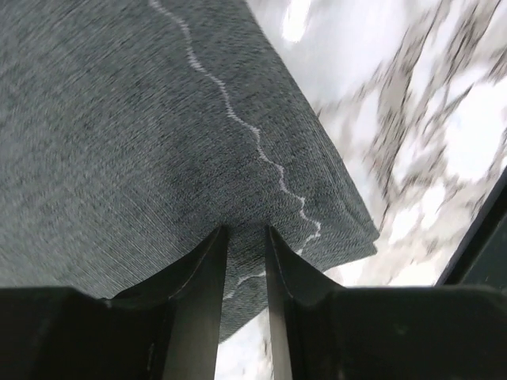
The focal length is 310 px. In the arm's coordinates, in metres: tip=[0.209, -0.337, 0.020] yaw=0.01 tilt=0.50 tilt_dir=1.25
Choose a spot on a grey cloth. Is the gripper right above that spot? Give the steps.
Grey cloth: at (138, 146)
Going straight down, the gripper lands at: (241, 230)
Error right in the picture: about -0.042 m
Error up in the picture: about 0.045 m
Picture right, in the arm's axes = (cos(yaw), sin(yaw)) = (cos(0.01), sin(0.01)) = (1.000, 0.010)
Picture up, in the arm's axes = (-sin(yaw), cos(yaw)) = (-0.010, 1.000)
Move = error right * picture right + error up * picture up = -0.042 * (1.000, 0.010) + 0.045 * (-0.010, 1.000) = (-0.042, 0.045) m
Target = tip + move = (0.209, -0.337) + (-0.042, 0.045) = (0.167, -0.292) m
Distance to move = sqrt((-0.042)^2 + 0.045^2) = 0.062 m
Lined up (within 0.02 m)? 0.062 >= 0.02, so no
